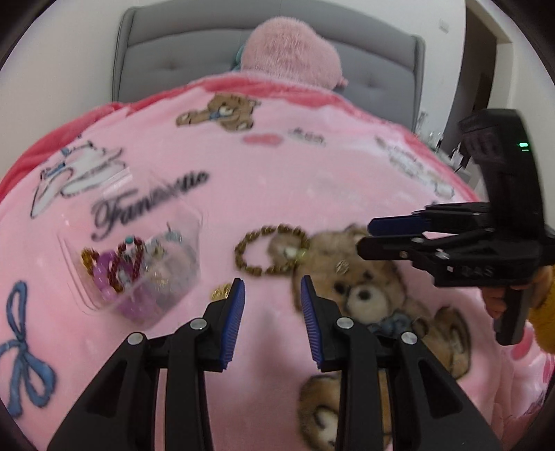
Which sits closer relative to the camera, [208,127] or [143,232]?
[143,232]

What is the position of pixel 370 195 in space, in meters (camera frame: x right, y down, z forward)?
(0.142, -0.056, 0.290)

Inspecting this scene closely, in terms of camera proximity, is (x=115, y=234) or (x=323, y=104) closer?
(x=115, y=234)

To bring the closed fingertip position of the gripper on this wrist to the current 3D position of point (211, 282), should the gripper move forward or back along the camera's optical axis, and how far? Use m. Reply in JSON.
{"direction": "forward", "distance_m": 0.038}

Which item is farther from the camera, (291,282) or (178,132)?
(178,132)

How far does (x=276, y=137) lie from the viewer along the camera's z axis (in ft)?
1.237

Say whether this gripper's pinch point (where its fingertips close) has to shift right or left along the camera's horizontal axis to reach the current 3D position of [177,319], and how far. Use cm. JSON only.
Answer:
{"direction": "left", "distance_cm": 7.3}

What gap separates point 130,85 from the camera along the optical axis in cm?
63.4

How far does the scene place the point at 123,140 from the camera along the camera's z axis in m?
0.306

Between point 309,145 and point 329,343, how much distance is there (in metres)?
0.379

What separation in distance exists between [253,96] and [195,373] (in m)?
0.630

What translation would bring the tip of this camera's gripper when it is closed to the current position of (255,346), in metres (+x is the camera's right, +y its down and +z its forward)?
(-0.013, 0.044, 0.004)

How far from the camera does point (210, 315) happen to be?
8.7 centimetres

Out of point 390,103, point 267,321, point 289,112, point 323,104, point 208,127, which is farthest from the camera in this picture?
point 390,103

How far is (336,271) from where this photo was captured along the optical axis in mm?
191

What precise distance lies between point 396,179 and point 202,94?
51.7 cm

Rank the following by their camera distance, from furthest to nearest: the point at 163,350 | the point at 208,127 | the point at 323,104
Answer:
the point at 323,104, the point at 208,127, the point at 163,350

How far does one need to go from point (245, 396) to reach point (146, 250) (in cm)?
14.3

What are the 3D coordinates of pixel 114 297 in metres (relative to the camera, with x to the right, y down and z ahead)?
(-0.097, 0.039, 0.099)

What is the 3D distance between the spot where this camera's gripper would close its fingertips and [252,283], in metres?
0.047

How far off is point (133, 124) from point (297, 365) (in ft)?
1.766

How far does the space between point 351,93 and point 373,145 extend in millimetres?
490

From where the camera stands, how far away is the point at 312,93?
1.926ft

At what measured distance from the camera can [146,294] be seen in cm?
13.9

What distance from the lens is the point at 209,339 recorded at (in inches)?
2.86

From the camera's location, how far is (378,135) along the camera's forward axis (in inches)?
21.62

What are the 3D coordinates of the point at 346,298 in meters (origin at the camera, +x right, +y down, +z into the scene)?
(0.061, 0.056, 0.170)
